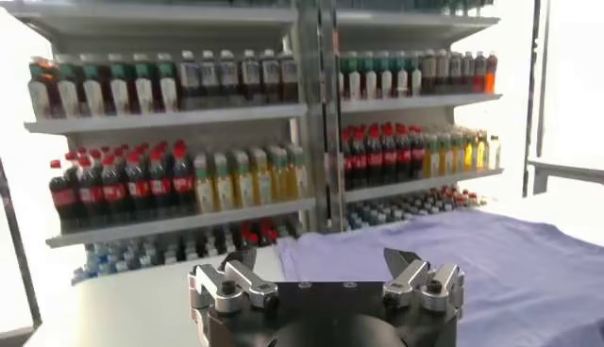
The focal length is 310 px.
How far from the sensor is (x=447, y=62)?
89.6 centimetres

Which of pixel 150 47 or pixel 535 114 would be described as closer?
pixel 150 47

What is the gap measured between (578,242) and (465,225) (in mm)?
149

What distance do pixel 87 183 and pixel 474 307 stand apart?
28.34 inches

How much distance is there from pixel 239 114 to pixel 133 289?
1.307ft

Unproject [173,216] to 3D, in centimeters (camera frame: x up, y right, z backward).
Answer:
(-8.5, -28.8, -69.4)

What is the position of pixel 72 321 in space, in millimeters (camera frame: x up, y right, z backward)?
(-170, -274, -368)

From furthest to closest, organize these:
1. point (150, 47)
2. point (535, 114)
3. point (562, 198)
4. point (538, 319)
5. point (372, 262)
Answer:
point (535, 114)
point (150, 47)
point (562, 198)
point (372, 262)
point (538, 319)

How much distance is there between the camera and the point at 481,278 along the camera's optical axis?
1.292ft

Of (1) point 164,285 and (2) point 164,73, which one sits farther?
(2) point 164,73

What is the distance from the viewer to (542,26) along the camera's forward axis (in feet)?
3.987

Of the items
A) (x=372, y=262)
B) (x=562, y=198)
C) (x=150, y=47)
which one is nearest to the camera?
(x=372, y=262)

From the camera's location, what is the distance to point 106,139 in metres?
0.788

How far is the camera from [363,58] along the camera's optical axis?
0.786 metres

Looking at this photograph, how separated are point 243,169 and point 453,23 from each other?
0.720 meters

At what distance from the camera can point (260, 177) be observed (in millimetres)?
731

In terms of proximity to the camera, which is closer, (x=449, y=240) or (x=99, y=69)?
(x=449, y=240)

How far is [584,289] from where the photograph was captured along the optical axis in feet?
1.191

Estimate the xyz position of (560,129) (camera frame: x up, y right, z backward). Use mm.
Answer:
(211, 1117, -1335)

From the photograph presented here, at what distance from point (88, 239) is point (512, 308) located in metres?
0.733

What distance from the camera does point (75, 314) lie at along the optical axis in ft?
1.241

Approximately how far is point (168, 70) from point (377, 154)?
53.7 cm

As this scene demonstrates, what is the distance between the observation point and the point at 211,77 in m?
0.672
